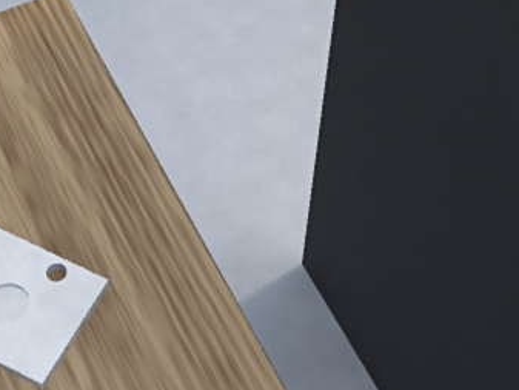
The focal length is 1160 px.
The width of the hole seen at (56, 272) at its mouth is 1.7 cm.
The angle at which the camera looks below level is 58°.
